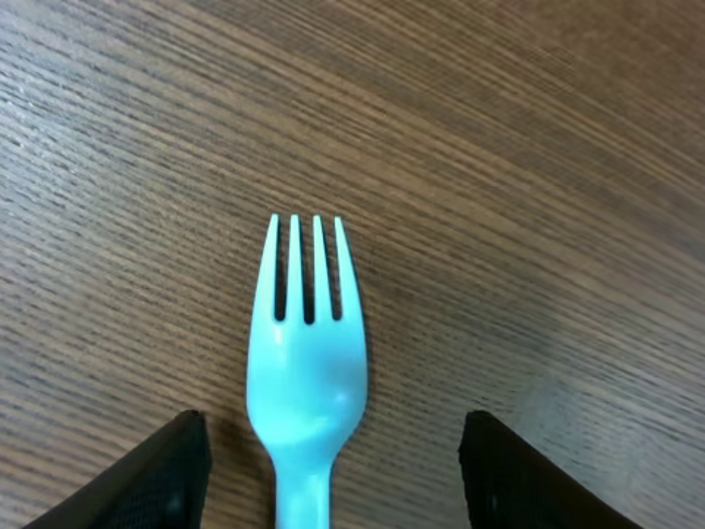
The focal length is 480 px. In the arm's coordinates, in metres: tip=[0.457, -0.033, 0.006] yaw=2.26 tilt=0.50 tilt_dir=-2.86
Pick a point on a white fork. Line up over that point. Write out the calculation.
White fork: at (307, 366)
Going straight down, the gripper lands at: (324, 415)
Error right in the picture ~ -0.004 m
Error up in the picture ~ 0.011 m
Picture right, in the arm's axes = (cos(yaw), sin(yaw)) = (cos(2.26), sin(2.26)) = (-0.636, 0.772)
Picture up, in the arm's axes = (-sin(yaw), cos(yaw)) = (-0.772, -0.636)
Move = error right * picture right + error up * picture up = -0.004 * (-0.636, 0.772) + 0.011 * (-0.772, -0.636) = (-0.006, -0.010) m
Target = tip + move = (0.457, -0.033) + (-0.006, -0.010) = (0.451, -0.043) m
Length of the move = sqrt((-0.006)**2 + (-0.010)**2) = 0.012 m
Lined up already (within 0.02 m)? 0.012 < 0.02, so yes
